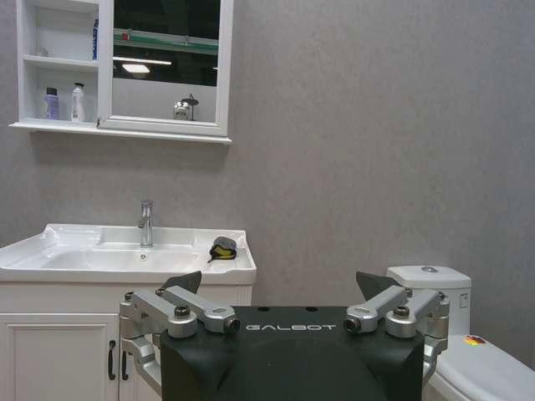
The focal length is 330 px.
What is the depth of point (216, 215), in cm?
141.1
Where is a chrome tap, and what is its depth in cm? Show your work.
Pixel: (145, 221)
Edges: (145, 200), (145, 246)
Span in the image = 246 − 200 = 46 px
True span ≈ 19.1 cm
Depth = focal length × true span / span in the image = 330 × 19.1 / 46 = 137.0 cm
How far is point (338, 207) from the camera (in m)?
1.475
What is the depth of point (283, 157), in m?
1.420
